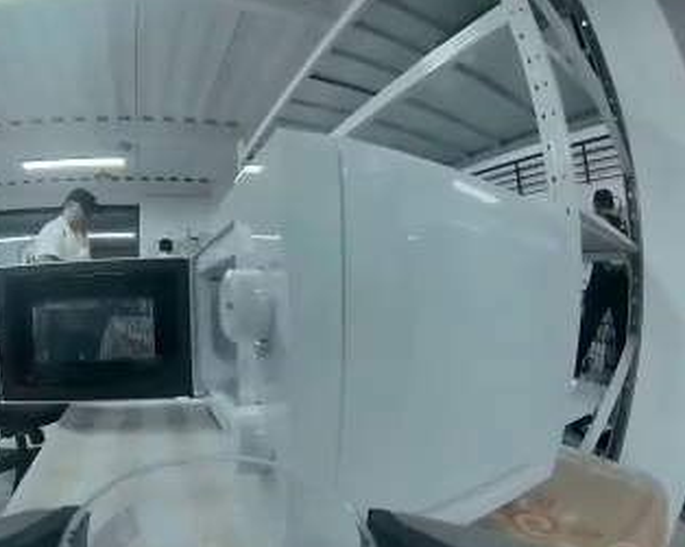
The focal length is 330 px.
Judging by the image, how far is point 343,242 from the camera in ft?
0.510

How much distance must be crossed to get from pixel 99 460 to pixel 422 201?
0.381 meters

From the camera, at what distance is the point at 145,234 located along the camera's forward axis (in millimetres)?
4512

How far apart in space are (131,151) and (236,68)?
6.311ft

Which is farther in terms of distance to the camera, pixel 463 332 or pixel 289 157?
pixel 463 332

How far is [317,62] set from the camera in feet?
4.358

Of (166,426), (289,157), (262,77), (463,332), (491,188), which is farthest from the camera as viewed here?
(262,77)

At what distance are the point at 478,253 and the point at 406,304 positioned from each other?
0.072 m

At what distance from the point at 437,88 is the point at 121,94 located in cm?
303.4

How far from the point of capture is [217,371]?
0.472 meters

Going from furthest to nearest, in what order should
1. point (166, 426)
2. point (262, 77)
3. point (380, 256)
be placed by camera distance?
point (262, 77)
point (166, 426)
point (380, 256)

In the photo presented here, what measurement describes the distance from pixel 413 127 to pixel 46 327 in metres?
1.223

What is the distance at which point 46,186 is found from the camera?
3.724 meters

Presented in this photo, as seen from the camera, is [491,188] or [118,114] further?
[118,114]

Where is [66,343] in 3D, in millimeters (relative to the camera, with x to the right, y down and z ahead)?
(-430, 94, 392)

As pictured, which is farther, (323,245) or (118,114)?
(118,114)

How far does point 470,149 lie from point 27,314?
4.939 feet

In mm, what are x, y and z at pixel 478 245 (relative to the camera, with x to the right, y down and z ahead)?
(85, -19, 217)

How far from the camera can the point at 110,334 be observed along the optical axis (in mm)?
427

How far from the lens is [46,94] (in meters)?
2.185

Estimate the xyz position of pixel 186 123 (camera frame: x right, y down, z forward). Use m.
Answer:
(-1.599, -1.760, 3.378)

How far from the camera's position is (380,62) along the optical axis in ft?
4.621

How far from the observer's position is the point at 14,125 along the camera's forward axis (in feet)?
7.733
